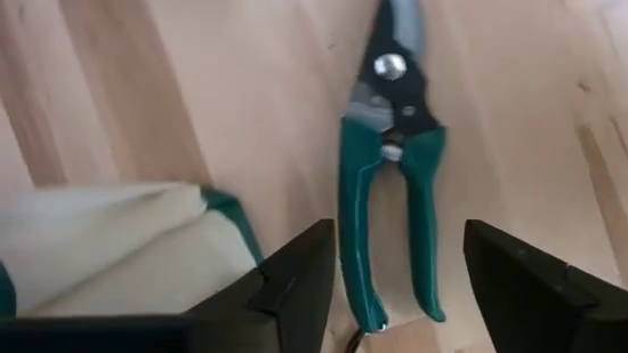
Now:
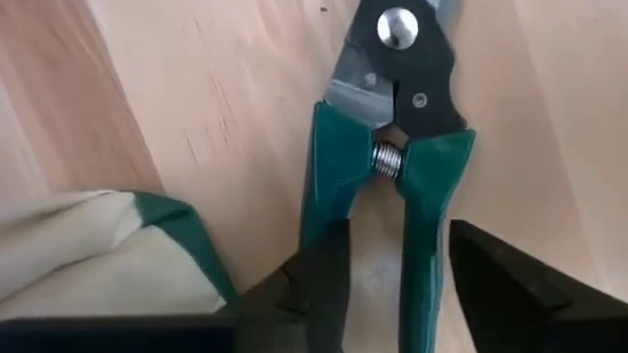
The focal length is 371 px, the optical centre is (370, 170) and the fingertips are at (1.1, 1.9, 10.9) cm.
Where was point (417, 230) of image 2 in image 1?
[416, 197]
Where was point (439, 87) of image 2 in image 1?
[420, 101]
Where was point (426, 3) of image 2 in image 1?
[407, 51]
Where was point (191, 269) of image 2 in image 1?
[238, 241]
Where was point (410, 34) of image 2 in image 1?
[398, 70]
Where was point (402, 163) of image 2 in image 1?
[402, 153]
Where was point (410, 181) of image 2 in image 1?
[408, 164]
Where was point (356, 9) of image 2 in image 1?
[362, 55]
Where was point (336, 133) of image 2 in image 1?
[356, 137]
